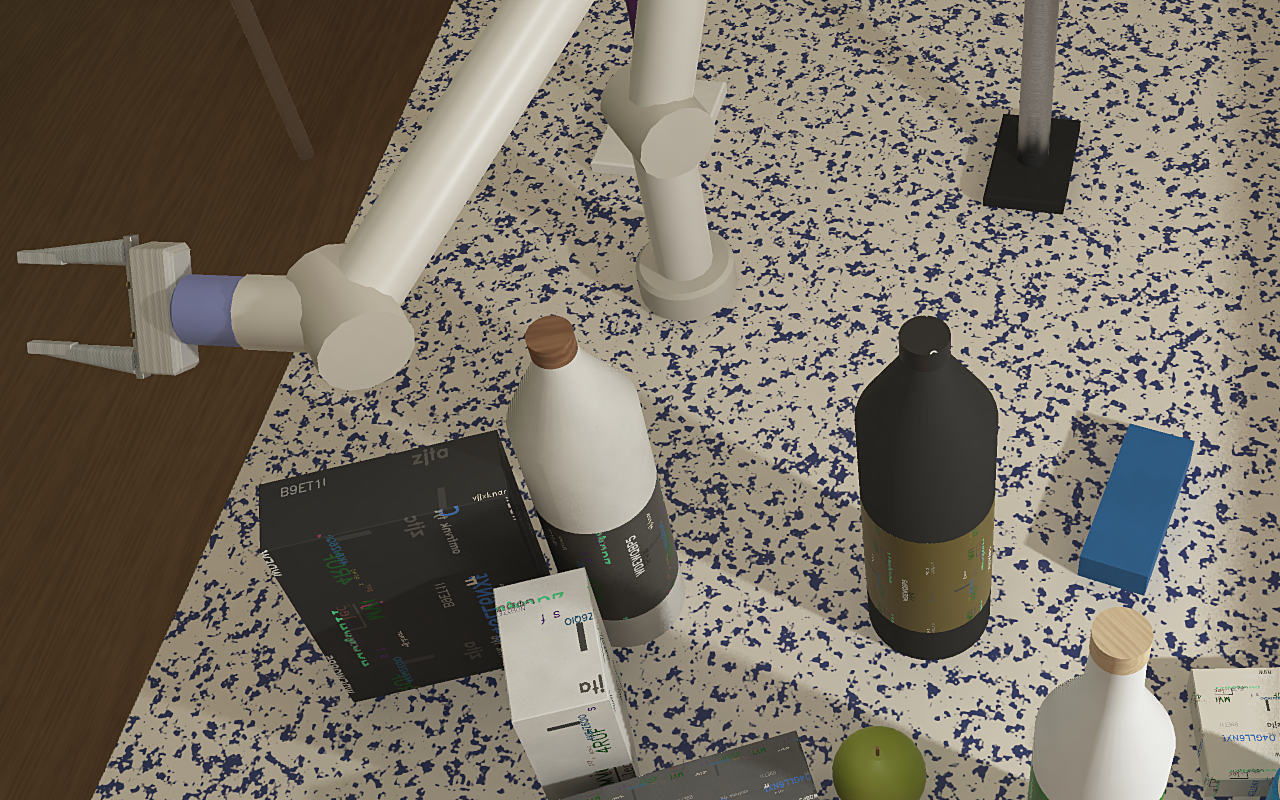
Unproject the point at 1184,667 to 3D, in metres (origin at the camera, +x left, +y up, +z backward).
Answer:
(-0.379, -0.186, -1.105)

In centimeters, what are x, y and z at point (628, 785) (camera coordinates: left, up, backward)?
(0.7, -25.1, -103.4)

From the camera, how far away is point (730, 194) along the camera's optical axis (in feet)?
4.779

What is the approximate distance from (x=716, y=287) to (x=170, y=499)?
1.239m

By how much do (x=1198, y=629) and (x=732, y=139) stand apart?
0.637 meters

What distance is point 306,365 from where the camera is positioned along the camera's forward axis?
1.405 m

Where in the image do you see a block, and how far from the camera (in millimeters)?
(1136,509), 1159 millimeters

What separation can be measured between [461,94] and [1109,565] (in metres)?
0.561

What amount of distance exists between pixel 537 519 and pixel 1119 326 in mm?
499

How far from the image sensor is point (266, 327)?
3.327ft

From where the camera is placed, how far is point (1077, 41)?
151.3 cm

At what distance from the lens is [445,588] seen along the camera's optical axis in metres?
1.092

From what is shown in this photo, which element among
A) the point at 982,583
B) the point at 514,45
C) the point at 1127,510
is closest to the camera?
the point at 514,45

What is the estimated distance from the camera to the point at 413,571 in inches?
42.10

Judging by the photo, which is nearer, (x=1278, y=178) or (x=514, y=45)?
(x=514, y=45)

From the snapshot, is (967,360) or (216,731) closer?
(216,731)

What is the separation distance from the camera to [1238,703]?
1055 mm

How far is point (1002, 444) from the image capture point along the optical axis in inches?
48.92
